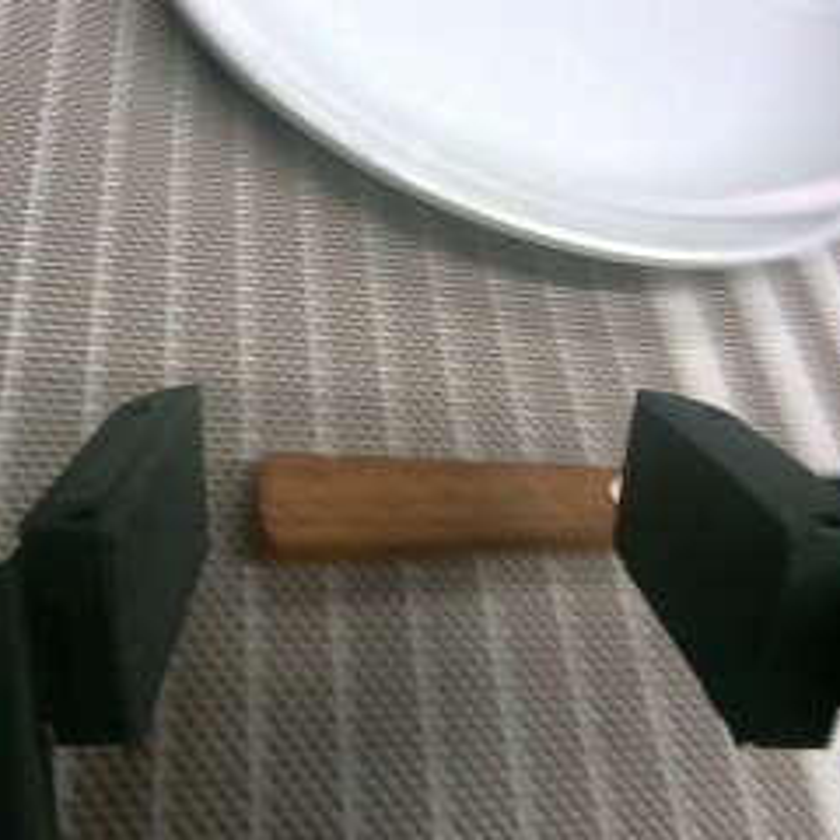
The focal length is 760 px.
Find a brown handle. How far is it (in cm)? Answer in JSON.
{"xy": [348, 509], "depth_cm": 11.9}
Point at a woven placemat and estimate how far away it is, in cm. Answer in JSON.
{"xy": [127, 246], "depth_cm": 14.0}
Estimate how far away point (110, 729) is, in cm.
7.1
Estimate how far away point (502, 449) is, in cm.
13.8
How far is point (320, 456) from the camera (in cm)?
12.6
